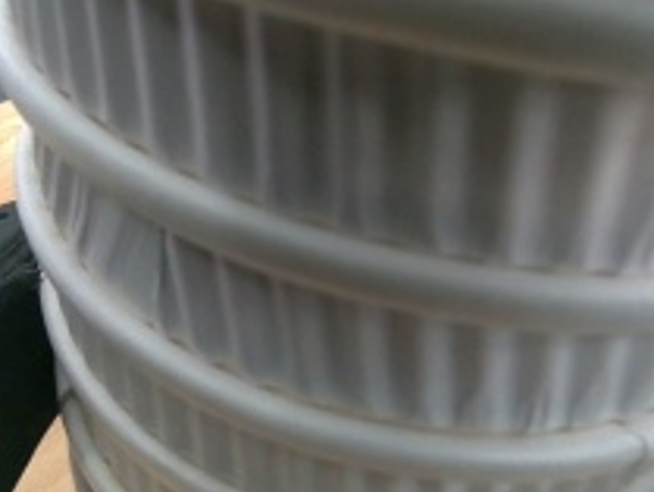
Ranking point x=45, y=474 and point x=251, y=76 by distance from the camera, which comes out farther?
Point x=45, y=474 is further away.
Ranking point x=649, y=177 and point x=217, y=474 by distance from the camera, which comes out farther?
Point x=217, y=474 is further away.
From point x=89, y=383, how far is point x=649, y=177?
Just about 5.3 centimetres.
How far away does point x=89, y=383 sit from the point where this was shot?
Around 6.7 centimetres.
please estimate depth for point x=402, y=352
4.9 centimetres or so.
What's the z-distance of point x=79, y=383 from the camera?
Maybe 6.8 centimetres.
